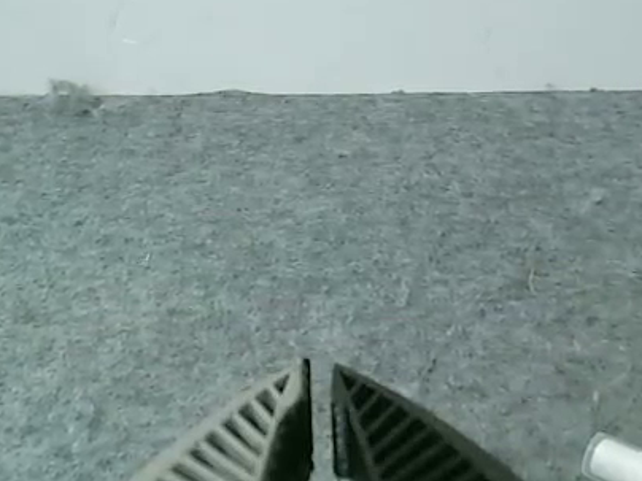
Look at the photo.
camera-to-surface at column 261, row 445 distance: 10.5 centimetres
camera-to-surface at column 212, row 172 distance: 51.0 centimetres
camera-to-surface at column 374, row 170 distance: 49.2 centimetres
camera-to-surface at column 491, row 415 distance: 35.6 centimetres
